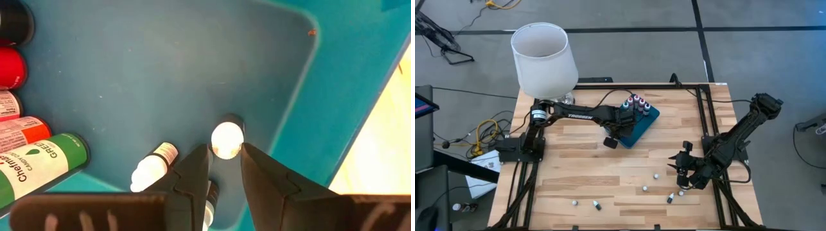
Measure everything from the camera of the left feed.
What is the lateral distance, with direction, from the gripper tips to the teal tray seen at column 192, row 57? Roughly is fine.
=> 2 centimetres to the left, more or less.
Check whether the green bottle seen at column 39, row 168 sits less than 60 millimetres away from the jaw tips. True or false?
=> False
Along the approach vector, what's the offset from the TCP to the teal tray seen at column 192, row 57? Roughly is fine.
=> Approx. 5 centimetres.
